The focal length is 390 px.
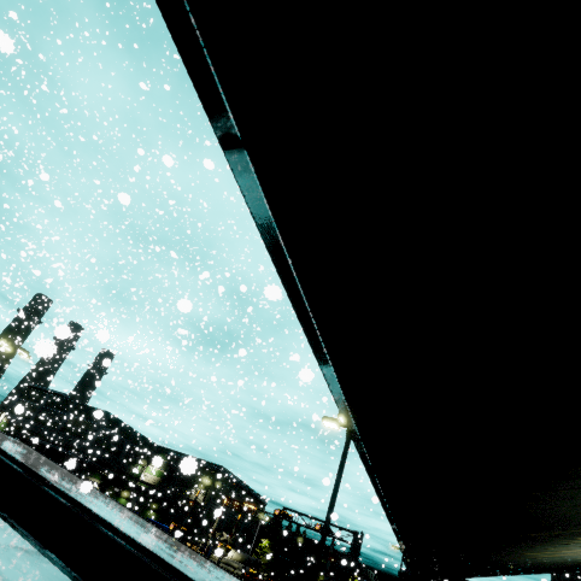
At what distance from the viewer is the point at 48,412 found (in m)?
66.7

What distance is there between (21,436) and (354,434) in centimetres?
8239

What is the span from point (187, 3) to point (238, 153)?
465 mm

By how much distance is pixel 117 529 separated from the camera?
4.70 m

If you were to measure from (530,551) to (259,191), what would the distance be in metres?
10.3

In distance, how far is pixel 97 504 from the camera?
592 centimetres

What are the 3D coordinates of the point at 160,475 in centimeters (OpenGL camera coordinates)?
(-2497, -3546, -6953)

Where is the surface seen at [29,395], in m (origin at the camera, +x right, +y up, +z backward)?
(-51.54, -20.79, -70.91)

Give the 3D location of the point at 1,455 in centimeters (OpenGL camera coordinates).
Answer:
(-497, -283, -607)

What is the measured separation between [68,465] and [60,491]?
6.28 ft

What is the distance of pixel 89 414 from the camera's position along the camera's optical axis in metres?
63.7

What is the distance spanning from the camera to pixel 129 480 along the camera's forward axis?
66.3 metres

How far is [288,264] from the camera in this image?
6.09 ft

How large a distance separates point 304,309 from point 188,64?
4.07ft

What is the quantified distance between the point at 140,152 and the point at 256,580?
7587 centimetres

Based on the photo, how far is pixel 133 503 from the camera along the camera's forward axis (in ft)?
193

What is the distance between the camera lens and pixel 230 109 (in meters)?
1.29

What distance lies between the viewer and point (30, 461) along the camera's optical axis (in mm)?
6788
